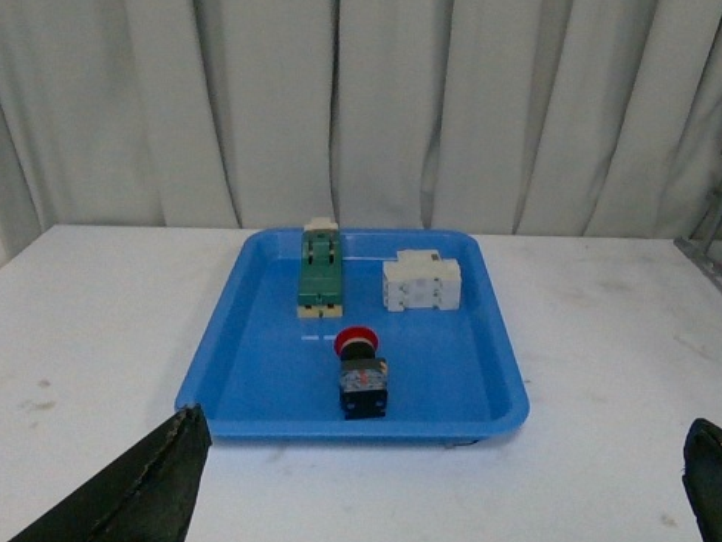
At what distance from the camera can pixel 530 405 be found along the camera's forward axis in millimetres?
485

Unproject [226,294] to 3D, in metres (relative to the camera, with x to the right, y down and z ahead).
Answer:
(-0.130, 0.023, 0.579)

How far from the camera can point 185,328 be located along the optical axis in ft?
1.924

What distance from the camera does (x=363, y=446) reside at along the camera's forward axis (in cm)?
44.9

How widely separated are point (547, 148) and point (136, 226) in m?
0.523

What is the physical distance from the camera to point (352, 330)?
51.8 centimetres

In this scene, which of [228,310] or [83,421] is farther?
[228,310]

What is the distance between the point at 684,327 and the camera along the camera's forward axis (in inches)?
22.75

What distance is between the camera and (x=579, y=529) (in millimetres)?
381

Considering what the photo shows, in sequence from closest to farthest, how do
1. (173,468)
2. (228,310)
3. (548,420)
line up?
(173,468) → (548,420) → (228,310)

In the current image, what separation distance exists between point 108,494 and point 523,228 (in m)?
0.712

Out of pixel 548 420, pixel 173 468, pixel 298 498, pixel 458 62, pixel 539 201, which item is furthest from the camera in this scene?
pixel 539 201

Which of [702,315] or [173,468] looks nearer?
[173,468]

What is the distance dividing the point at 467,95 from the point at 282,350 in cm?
33.8

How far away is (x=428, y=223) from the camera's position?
0.748 metres

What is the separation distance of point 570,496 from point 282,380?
0.823ft

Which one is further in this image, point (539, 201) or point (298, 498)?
point (539, 201)

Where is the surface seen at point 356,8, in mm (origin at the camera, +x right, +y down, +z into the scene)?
(-4, -268, 608)

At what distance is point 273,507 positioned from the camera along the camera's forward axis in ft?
1.320

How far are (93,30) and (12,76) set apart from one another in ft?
0.372

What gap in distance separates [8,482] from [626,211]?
0.687 metres

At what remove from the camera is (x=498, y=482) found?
41.7cm

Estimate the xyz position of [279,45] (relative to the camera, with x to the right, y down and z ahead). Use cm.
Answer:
(-8.5, -23.9, 63.3)
